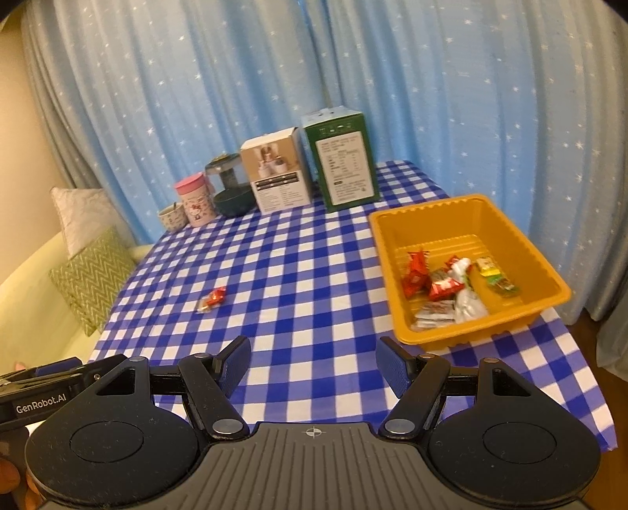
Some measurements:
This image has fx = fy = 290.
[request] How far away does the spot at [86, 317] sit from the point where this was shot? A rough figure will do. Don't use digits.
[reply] One hundred nine centimetres.
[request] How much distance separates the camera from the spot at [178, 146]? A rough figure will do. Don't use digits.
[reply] One hundred one centimetres.
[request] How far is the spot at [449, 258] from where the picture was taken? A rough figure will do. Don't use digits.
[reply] Forty-three centimetres.
